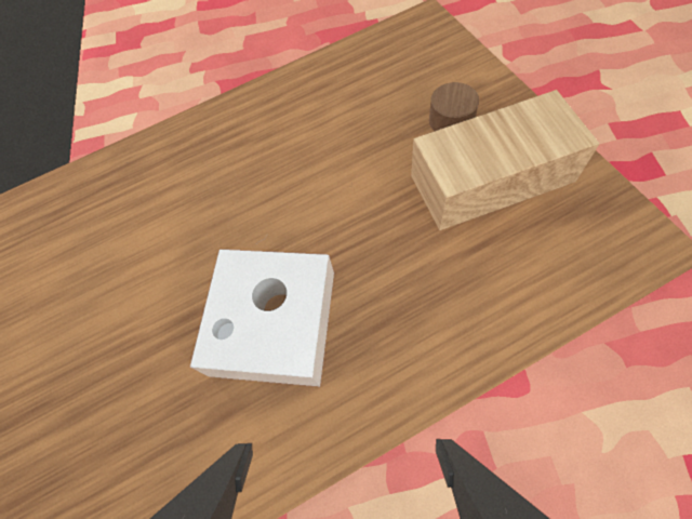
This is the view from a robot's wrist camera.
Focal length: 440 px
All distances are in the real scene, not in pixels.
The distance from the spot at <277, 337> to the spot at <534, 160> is 20 centimeters.
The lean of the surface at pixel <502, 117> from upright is 90°.
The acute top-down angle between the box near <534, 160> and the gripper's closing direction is 18°.
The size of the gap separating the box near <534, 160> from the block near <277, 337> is 8 centimeters.
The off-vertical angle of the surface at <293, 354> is 90°.
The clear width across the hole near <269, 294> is 2 centimeters.
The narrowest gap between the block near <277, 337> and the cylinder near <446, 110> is 15 centimeters.
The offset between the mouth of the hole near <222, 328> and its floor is 1 centimeter.
